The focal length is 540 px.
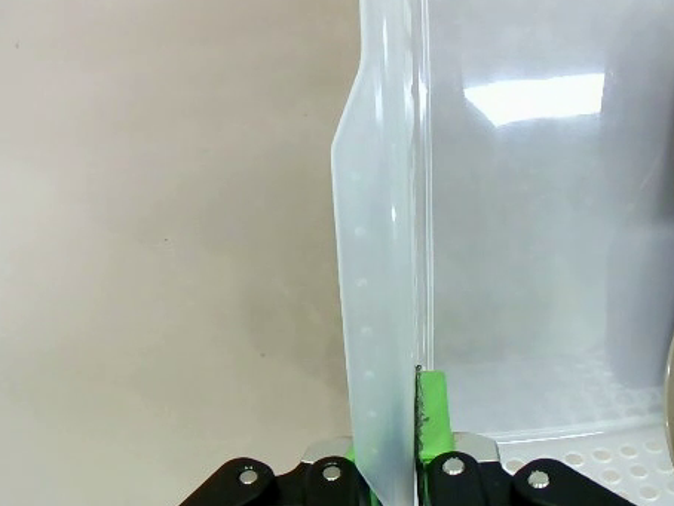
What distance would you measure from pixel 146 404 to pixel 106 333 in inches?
1.32

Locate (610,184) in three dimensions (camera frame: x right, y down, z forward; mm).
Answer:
(85, -21, 153)

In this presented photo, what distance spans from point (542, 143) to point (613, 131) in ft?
0.08

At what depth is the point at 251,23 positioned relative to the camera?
0.15m

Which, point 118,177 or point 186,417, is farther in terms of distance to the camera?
point 186,417

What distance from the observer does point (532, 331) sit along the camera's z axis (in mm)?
172

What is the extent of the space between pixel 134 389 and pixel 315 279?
8.9 cm

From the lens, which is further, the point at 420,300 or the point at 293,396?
the point at 293,396

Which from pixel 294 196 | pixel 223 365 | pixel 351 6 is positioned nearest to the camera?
pixel 351 6

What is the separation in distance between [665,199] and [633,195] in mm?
13

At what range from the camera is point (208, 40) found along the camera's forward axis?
0.15 meters

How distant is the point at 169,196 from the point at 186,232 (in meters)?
0.01

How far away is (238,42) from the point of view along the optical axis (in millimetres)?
151

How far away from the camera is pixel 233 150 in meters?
0.16

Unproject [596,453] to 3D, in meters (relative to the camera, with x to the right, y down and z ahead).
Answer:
(0.100, 0.080, 0.184)

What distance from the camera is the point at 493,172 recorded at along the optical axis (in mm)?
154

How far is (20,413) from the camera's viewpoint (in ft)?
0.69

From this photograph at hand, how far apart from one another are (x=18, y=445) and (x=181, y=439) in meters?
0.10

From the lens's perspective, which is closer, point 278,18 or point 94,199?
point 278,18

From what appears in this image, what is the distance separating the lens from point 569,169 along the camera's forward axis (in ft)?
0.50

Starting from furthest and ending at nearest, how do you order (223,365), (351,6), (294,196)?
1. (223,365)
2. (294,196)
3. (351,6)

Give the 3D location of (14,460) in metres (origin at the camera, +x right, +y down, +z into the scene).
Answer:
(-0.165, 0.104, 0.224)

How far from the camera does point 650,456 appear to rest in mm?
183
